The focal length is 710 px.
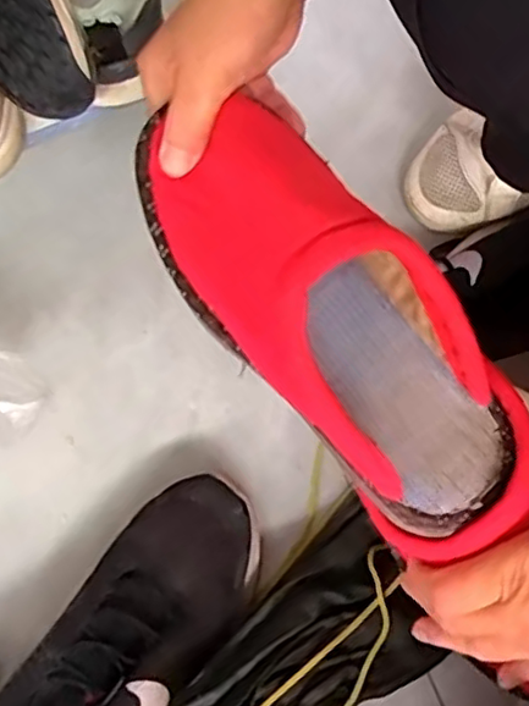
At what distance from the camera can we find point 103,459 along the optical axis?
543 millimetres

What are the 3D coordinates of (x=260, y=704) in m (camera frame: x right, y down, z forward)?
(-0.001, 0.214, 0.452)

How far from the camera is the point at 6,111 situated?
1.687ft

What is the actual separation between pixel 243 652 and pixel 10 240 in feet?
1.135

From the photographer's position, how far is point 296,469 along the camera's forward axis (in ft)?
1.749

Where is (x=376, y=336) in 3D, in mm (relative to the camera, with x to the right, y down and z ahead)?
(57, -9, 356)

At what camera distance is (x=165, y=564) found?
18.91 inches

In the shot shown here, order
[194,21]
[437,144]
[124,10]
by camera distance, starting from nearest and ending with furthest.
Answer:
1. [194,21]
2. [124,10]
3. [437,144]

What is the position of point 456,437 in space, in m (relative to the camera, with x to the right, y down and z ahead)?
(0.094, 0.041, 0.344)

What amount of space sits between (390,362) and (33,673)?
296mm

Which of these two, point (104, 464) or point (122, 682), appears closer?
point (122, 682)

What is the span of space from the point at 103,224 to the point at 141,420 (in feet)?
0.519

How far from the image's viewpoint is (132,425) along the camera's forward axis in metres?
0.547

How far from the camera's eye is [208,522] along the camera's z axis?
47.9 centimetres

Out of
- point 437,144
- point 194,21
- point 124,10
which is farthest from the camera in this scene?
point 437,144

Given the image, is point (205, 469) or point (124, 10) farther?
point (205, 469)

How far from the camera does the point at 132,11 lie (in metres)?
0.467

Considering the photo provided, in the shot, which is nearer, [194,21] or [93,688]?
[194,21]

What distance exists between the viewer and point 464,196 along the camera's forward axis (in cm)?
51.3

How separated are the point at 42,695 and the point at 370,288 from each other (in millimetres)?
315

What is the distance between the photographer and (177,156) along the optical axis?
1.139 feet

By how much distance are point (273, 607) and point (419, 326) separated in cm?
23.3

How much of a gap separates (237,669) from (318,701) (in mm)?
66
